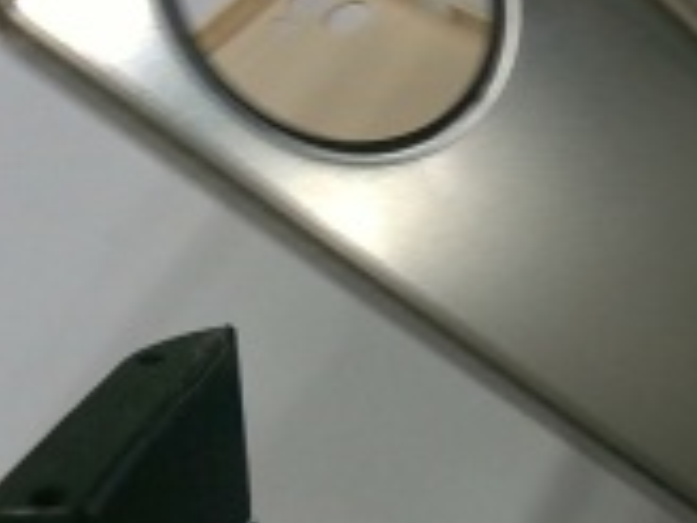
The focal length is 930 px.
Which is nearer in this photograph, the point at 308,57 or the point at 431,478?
the point at 431,478

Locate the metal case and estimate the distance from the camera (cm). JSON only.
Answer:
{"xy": [648, 214], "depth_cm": 15.6}

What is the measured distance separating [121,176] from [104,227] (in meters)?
0.023

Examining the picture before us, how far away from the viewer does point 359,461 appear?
241 mm

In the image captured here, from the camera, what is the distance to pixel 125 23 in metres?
0.130

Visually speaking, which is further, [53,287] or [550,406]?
[53,287]

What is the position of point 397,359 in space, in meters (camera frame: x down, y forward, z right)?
(0.027, 0.256, 0.014)

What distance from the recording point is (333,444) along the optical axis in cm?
24.6

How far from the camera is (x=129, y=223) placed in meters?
0.326

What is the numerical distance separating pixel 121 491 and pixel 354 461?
0.172 metres

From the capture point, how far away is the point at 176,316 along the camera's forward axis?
0.293 metres

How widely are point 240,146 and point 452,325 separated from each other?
0.139 feet

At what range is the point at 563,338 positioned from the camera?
0.151 metres

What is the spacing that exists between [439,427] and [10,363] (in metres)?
0.143

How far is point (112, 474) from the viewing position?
74 millimetres

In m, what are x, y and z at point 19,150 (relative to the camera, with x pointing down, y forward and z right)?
(-0.040, 0.369, -0.121)

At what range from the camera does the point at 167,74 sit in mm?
131

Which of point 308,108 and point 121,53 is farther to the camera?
point 308,108
